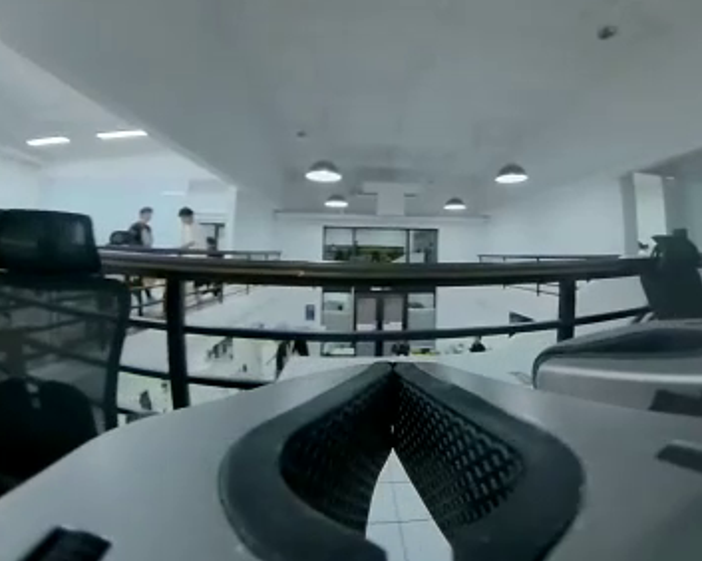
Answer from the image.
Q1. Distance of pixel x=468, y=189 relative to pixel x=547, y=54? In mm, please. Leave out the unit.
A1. 4264

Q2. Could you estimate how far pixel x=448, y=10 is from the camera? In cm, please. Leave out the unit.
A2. 213.7

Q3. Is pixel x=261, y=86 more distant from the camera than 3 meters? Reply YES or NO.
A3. YES

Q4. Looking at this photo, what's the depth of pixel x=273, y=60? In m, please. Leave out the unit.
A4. 3.021

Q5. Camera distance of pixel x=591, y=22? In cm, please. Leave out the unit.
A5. 179.1

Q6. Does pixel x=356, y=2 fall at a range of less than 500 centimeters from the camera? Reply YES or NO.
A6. YES

